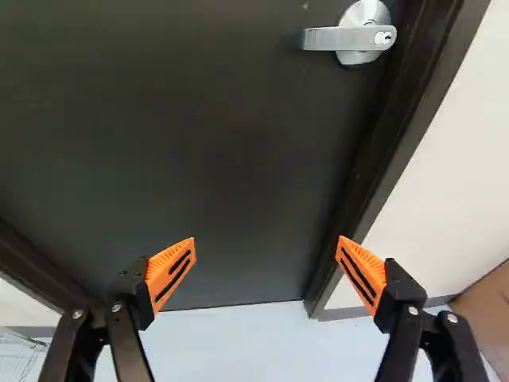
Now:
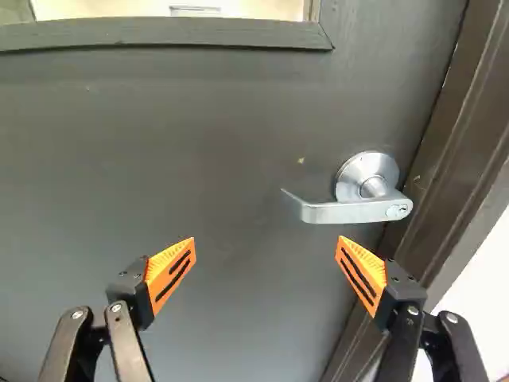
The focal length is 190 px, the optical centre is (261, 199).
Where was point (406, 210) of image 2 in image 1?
[391, 39]
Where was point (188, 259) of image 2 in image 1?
on the gripper
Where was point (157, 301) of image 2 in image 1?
on the gripper
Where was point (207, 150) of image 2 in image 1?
out of view
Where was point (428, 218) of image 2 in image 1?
[412, 62]
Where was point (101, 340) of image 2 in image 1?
on the gripper
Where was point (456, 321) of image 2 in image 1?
on the gripper
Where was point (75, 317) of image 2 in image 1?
on the gripper
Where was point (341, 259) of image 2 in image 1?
on the gripper
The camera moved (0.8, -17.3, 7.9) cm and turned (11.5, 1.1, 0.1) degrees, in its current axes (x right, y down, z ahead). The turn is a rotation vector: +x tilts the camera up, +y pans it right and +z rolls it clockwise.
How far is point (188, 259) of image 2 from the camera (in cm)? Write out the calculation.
Match in image 1: it moves with the camera, so can't triangulate
Depth by eye ≈ 17.9 cm
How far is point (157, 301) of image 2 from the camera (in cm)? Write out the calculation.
Match in image 1: it moves with the camera, so can't triangulate
Depth by eye ≈ 12.8 cm
